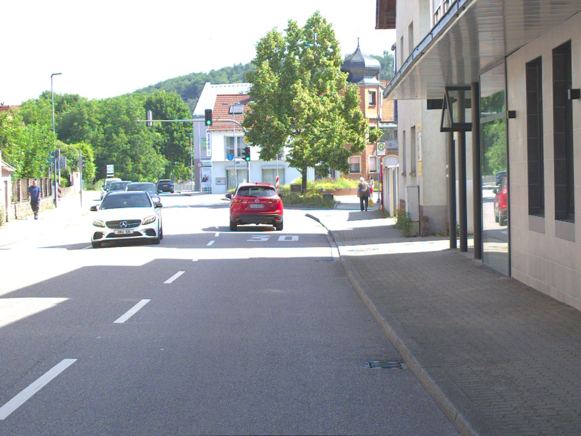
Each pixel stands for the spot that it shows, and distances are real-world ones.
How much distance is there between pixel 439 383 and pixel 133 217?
24.4 metres

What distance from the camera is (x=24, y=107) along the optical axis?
56.7 m

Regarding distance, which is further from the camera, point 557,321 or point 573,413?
point 557,321

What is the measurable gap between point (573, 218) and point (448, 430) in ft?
24.7

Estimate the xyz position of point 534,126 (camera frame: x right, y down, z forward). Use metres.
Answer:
(3.28, -1.22, 16.77)

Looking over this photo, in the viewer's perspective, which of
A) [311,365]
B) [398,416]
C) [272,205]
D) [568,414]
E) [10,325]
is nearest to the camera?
[568,414]

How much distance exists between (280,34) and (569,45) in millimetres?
59634

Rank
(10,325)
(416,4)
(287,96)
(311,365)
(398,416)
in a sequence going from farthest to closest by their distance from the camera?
1. (287,96)
2. (416,4)
3. (10,325)
4. (311,365)
5. (398,416)

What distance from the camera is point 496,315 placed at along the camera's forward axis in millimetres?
13562

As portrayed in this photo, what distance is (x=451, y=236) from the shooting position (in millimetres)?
31672

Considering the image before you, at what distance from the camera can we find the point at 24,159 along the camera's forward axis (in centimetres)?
5640

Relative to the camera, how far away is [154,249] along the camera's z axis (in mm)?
30030

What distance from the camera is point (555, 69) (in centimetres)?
1505

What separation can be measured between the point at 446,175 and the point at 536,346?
2204cm

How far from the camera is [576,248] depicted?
14014mm

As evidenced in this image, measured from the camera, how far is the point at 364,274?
69.6 feet

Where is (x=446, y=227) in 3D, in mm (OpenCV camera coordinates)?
(4100, 258, 32814)

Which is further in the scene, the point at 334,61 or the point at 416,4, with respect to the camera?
the point at 334,61

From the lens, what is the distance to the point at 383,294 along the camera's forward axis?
17065 mm

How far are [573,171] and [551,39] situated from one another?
5.40 ft

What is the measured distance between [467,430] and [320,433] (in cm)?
92

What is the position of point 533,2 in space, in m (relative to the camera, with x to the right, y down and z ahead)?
(2.28, -2.00, 11.66)

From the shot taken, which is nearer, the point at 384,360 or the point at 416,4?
the point at 384,360
